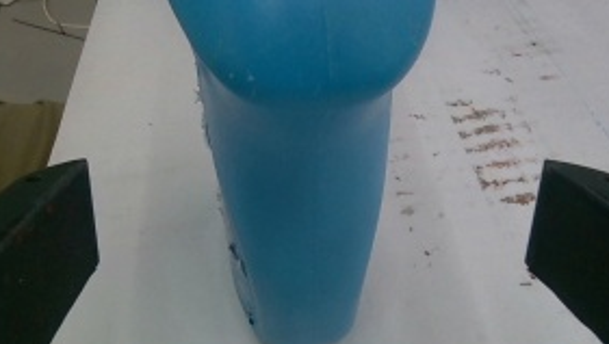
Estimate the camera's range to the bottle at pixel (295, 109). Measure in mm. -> 77 mm
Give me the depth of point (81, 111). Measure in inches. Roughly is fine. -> 11 in
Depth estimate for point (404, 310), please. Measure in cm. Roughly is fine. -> 20 cm
